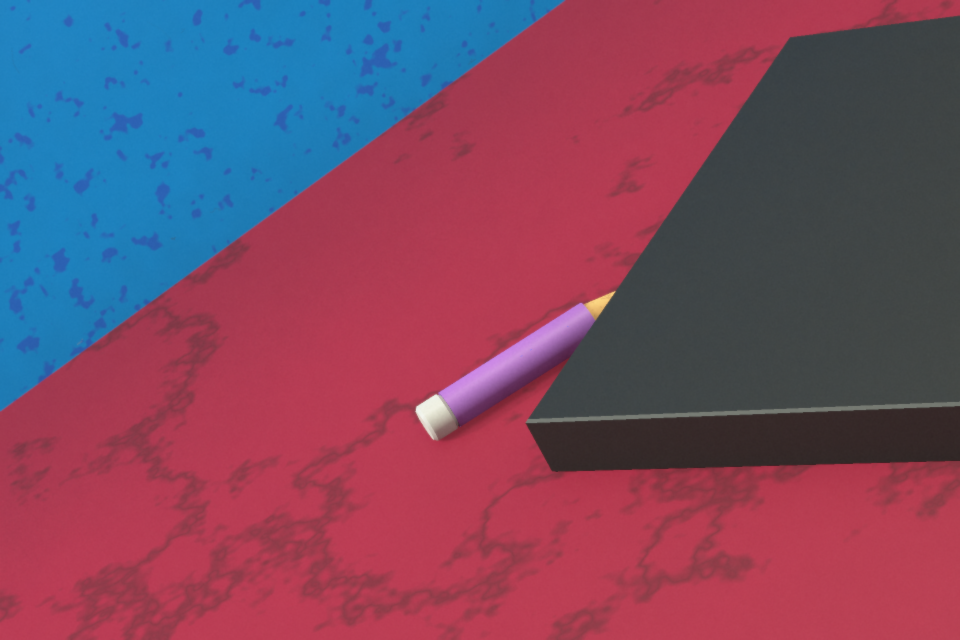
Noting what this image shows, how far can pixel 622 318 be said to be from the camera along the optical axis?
3.032 ft

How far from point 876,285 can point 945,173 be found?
52mm

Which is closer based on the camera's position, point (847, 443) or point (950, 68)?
point (847, 443)

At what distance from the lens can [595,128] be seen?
1.077 metres

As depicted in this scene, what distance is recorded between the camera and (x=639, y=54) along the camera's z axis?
1.108 metres

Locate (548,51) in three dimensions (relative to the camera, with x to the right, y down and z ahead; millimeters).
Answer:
(25, -98, 1144)

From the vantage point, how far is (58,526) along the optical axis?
1017 mm

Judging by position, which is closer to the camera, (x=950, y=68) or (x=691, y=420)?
(x=691, y=420)

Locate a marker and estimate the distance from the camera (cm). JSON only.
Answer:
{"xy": [509, 370], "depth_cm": 95.1}

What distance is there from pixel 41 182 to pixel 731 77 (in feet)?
1.043

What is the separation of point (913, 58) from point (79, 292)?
421 mm

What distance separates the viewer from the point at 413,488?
939 millimetres

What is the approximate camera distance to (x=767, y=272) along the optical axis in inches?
35.78

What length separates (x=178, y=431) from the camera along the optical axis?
1.034 metres

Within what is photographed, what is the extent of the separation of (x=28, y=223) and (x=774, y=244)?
0.421 metres

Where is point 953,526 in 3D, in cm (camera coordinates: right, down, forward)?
(12.2, 5.3, 80.6)

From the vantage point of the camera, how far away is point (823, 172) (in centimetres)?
94.1

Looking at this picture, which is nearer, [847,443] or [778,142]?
[847,443]
